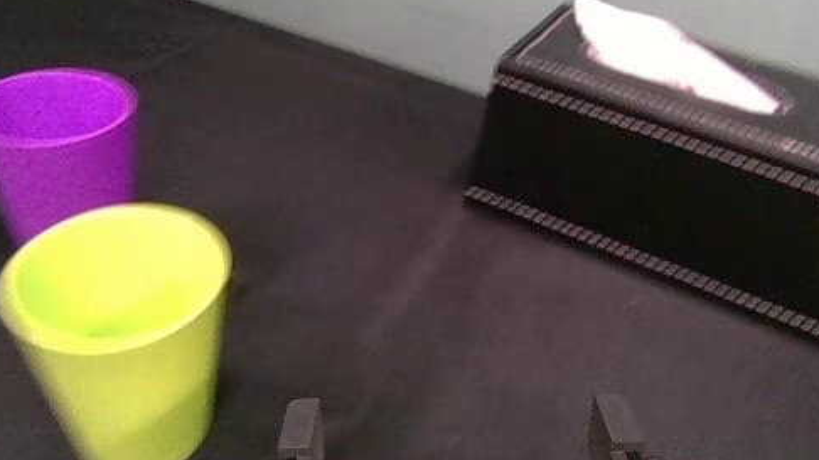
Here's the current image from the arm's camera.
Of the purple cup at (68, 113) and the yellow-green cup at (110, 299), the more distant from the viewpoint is the purple cup.
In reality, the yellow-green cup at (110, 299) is 6.4 cm wide.
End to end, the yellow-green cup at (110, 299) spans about 9.1 cm.
